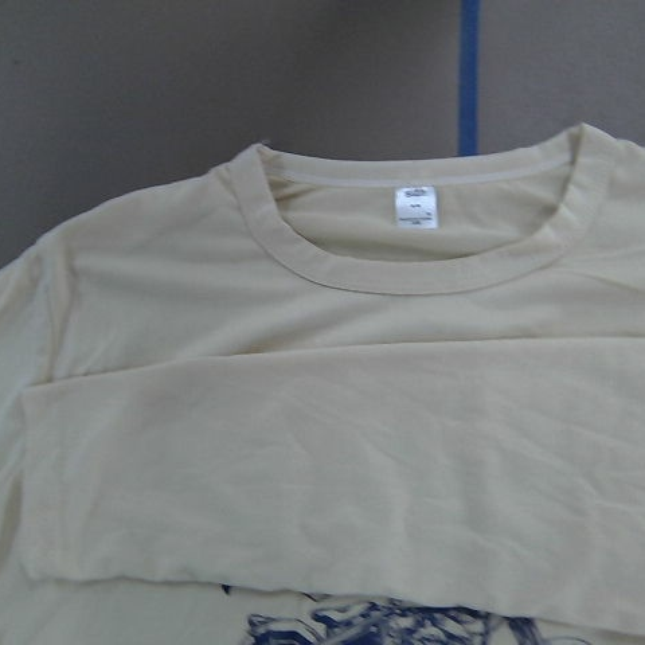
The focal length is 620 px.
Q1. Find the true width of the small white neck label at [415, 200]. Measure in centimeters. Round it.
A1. I'd put it at 2 cm.

